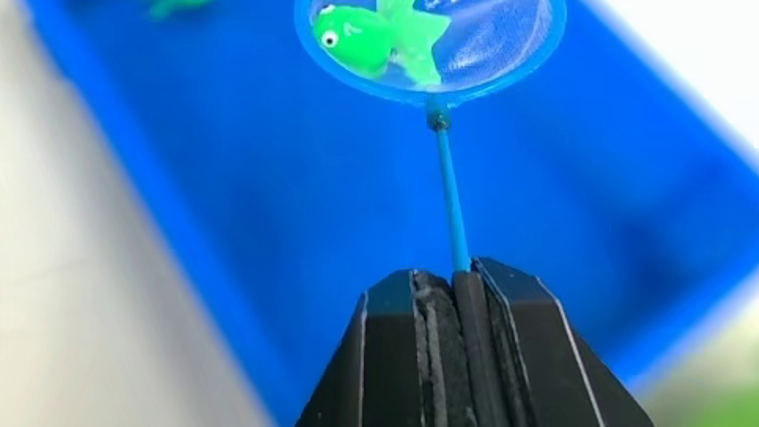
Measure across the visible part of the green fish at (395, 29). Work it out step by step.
Physical span ≈ 3.6 cm
Edges: (317, 17), (440, 36)
Span in pixels = √((440 - 317)² + (36 - 17)²) = 124 px
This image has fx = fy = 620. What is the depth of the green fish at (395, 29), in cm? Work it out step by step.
Distance = focal length · physical span / span in pixels = 620 · 3.6 / 124 = 18.0 cm
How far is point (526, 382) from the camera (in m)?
0.06
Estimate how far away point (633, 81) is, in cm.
23.7
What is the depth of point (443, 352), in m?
0.07
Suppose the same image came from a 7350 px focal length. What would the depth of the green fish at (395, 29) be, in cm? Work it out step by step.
Distance = focal length · physical span / span in pixels = 7350 · 3.6 / 124 = 213.4 cm
